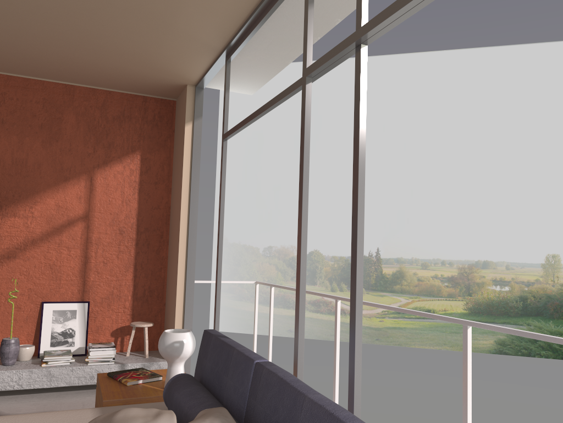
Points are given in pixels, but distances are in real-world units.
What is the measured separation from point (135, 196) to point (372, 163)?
17128 mm

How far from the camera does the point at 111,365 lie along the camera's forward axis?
4.72m

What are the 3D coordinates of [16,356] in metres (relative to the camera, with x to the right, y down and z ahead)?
(-2.49, 1.36, 4.59)

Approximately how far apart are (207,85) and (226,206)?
59.7 feet

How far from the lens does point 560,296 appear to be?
19.0 meters

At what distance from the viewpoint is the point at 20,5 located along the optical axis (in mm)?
3613

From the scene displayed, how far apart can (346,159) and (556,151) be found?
8432mm

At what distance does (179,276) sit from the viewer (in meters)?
5.04

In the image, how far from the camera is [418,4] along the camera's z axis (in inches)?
74.2

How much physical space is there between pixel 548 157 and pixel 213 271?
15260mm

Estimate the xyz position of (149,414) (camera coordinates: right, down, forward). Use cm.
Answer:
(-51, 79, 189)

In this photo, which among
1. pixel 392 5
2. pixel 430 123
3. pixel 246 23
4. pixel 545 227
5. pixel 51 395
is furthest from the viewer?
pixel 430 123

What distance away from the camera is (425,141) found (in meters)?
21.0

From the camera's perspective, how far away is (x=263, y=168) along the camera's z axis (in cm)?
2293

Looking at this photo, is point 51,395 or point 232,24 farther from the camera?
point 51,395

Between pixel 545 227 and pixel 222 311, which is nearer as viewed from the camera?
pixel 545 227

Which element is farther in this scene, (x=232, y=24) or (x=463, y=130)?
(x=463, y=130)

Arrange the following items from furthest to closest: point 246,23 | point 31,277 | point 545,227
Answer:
point 545,227, point 31,277, point 246,23

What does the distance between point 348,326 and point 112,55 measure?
18.4 m

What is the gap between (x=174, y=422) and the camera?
5.74ft

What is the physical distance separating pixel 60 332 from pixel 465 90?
64.7 feet

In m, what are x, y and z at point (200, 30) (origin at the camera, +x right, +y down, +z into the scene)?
(-0.65, -1.45, 3.92)

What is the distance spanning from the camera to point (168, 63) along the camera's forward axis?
4.62 meters
